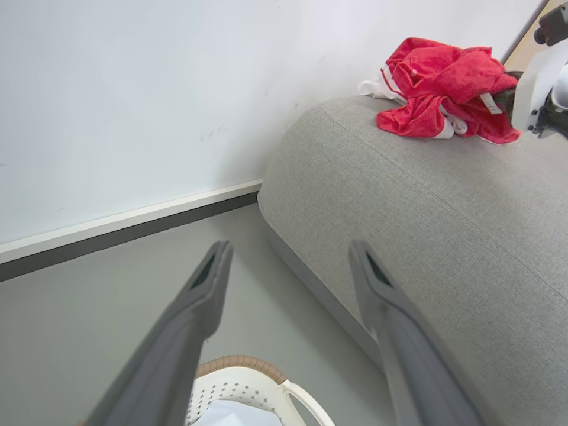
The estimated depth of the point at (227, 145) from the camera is 56.6 cm.
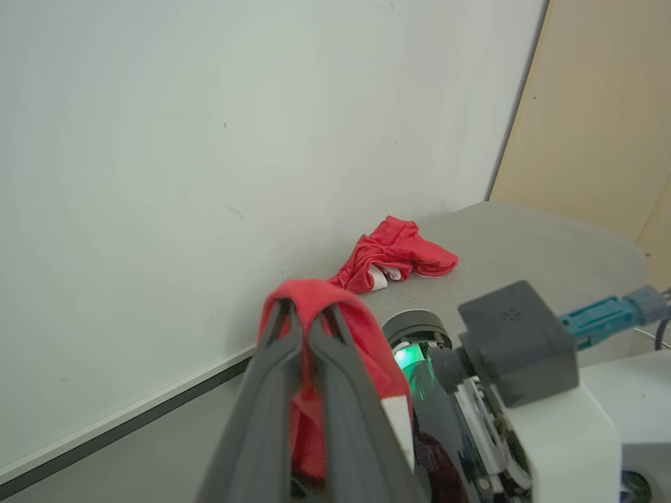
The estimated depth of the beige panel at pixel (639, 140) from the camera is 129.1 cm.
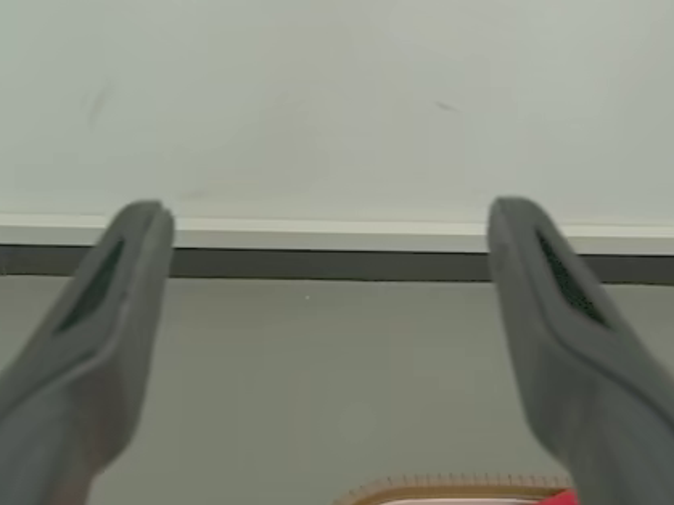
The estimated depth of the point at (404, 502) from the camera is 45.0 cm.
